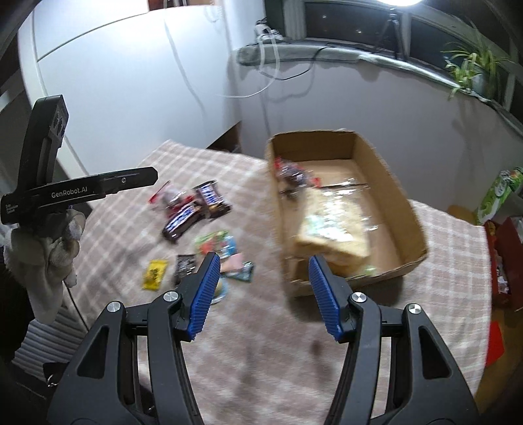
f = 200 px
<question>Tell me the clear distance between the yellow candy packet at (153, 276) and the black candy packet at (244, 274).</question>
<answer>8.3 centimeters.</answer>
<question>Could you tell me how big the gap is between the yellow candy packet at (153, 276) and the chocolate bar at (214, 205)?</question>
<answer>9.1 centimeters.</answer>
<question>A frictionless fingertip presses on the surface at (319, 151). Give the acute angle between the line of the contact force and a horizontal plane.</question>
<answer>8 deg.</answer>
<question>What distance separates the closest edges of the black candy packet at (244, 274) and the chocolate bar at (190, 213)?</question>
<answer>8.9 centimeters.</answer>
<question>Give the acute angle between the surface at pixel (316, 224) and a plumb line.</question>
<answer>73 deg.</answer>
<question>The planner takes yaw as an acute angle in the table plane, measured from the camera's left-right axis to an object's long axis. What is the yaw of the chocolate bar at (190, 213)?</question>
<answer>56 deg.</answer>
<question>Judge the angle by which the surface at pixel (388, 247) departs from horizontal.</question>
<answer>4 deg.</answer>
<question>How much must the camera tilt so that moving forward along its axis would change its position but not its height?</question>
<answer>50 deg.</answer>
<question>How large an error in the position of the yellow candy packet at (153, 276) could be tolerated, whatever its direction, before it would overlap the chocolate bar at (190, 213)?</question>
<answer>3.1 centimeters.</answer>
